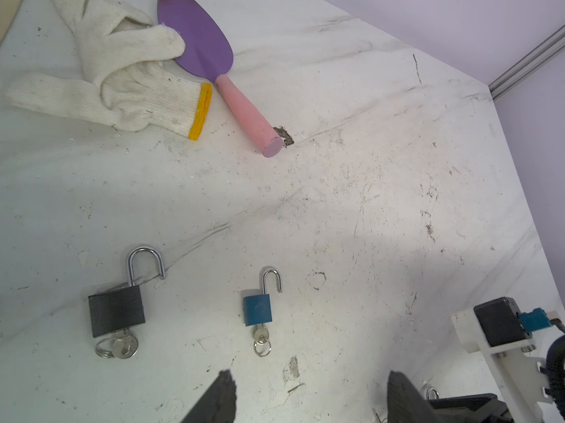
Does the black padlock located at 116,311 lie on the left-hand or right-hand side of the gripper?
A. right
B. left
B. left

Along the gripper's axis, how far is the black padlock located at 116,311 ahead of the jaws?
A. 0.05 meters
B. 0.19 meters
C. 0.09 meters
C. 0.09 meters

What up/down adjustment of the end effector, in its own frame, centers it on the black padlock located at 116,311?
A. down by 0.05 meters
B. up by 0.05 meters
A. down by 0.05 meters

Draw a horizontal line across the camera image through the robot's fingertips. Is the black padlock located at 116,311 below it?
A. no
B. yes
A. no

